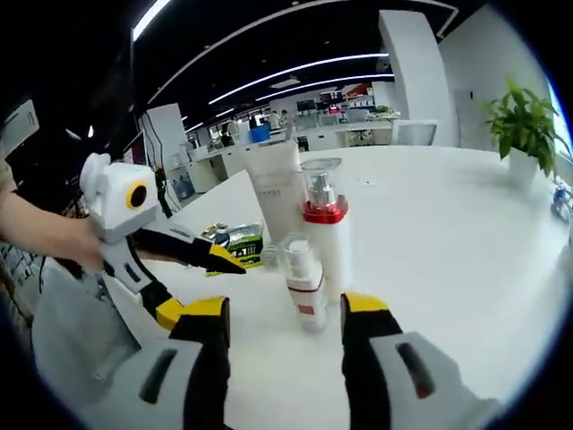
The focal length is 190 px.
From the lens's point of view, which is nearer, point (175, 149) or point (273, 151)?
point (273, 151)

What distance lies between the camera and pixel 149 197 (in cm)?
15.5

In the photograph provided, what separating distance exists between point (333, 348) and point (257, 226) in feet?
1.054

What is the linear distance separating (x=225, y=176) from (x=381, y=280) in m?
4.018

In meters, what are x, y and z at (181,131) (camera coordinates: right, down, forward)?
(-2.501, -1.983, 3.710)

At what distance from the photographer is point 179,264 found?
1.183ft

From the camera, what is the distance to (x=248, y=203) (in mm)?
576

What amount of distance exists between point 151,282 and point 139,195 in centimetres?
8.1

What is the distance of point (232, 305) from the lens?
0.795 feet

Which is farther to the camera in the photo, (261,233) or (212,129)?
(212,129)

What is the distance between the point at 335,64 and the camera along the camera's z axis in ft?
12.529

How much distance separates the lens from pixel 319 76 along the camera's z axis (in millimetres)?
4434

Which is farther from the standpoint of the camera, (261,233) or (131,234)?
(261,233)

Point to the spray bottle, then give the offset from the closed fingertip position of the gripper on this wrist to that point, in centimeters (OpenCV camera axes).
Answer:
(302, 282), offset (0.2, 0.0, 1.6)

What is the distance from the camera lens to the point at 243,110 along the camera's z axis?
5116 mm

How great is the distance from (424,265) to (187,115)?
6.183m

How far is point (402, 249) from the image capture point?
0.832 ft

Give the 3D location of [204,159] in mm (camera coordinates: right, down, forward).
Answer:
(-1556, -1053, 3284)
